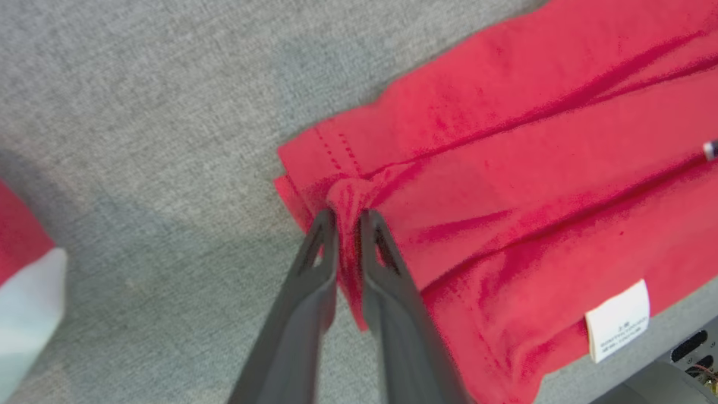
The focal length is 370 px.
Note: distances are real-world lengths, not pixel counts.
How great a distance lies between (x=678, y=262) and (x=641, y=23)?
0.317 feet

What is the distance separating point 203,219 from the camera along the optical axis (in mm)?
112

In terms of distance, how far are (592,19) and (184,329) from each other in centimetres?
16.9

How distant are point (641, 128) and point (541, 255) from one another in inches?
2.12

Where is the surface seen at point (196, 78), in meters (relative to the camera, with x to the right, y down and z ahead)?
(-0.046, -0.035, 0.102)

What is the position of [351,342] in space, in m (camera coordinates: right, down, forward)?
(-0.003, 0.052, 0.136)

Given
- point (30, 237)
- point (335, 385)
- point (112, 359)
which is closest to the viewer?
point (30, 237)

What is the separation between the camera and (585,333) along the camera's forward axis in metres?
0.151

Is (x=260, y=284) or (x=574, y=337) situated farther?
(x=574, y=337)

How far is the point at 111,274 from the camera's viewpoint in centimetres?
10.9

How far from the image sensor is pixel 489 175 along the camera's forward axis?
0.121m

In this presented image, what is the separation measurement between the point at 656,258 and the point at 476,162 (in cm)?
8.9

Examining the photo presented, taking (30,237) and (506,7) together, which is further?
(506,7)

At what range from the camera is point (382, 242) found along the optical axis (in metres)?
0.091

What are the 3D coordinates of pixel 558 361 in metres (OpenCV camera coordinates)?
(0.080, 0.064, 0.151)

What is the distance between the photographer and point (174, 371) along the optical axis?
12.2cm

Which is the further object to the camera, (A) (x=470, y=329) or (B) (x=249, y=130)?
(A) (x=470, y=329)

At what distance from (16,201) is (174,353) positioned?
0.066 metres

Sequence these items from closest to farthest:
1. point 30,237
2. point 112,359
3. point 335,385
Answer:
1. point 30,237
2. point 112,359
3. point 335,385

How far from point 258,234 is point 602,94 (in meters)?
0.125

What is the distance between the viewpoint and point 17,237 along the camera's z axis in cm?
8.0

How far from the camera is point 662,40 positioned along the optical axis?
0.130 meters

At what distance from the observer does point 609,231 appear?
0.133m
